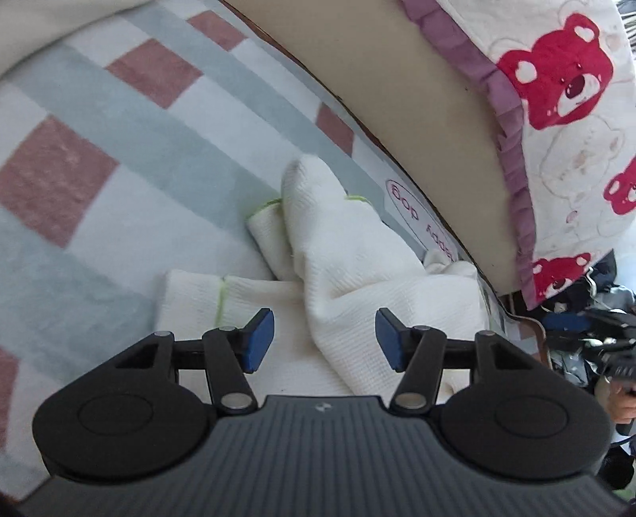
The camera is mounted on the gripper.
Depth order question: does the point at (272, 231) come after the tan panel at pixel (417, 88) going away from the camera?
no
distance the point at (272, 231) and the white quilted cover at pixel (557, 131)
49.5 cm
I need to know: is the point at (562, 179) nearer the camera than the point at (401, 43) is?
no
If you measured from the camera, would the point at (475, 106) or the point at (119, 373) be closer?
the point at (119, 373)
Depth of the white quilted cover at pixel (557, 131) from the viewer?
35.0 cm
Where along the depth axis is the point at (461, 113), counting from the camera?
38.7 cm
